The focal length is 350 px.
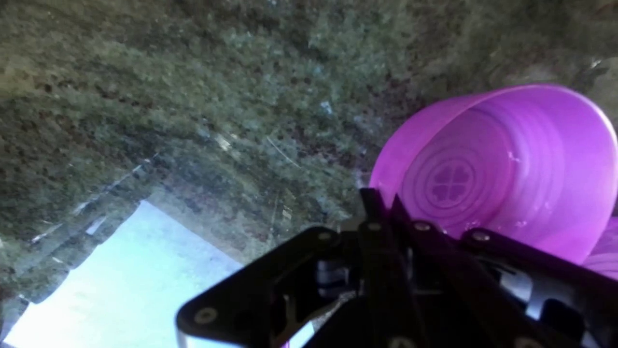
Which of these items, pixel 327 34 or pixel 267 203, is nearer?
pixel 327 34

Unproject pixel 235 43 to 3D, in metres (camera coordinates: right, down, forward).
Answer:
(-0.039, -0.067, 0.181)

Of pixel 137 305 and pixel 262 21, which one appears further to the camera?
pixel 137 305

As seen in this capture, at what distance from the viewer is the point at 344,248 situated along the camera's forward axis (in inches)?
4.82

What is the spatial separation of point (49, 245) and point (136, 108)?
0.110m

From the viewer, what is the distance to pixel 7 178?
205 millimetres

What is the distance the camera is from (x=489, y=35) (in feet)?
0.594

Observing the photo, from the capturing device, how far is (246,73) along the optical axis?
18.6 centimetres

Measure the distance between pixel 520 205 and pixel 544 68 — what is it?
7.5 cm

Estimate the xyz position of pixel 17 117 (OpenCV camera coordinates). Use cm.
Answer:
(-16.0, -3.2, 19.3)

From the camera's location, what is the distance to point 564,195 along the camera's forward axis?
0.600 feet

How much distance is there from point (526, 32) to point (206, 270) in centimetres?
22.8

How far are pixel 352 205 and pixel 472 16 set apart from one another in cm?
11.9

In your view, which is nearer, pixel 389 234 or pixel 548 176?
pixel 389 234

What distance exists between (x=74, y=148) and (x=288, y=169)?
0.121 metres

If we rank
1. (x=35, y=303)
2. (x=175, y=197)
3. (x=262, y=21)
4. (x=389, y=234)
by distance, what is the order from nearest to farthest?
(x=389, y=234), (x=262, y=21), (x=175, y=197), (x=35, y=303)

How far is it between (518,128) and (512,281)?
10.5 cm

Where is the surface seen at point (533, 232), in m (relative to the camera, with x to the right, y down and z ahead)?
(0.123, 0.031, 0.197)

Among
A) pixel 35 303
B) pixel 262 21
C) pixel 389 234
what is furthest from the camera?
pixel 35 303

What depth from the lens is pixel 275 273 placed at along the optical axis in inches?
3.94

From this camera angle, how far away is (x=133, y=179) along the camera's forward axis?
0.206 meters

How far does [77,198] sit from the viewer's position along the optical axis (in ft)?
0.690

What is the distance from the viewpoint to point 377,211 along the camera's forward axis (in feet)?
0.464
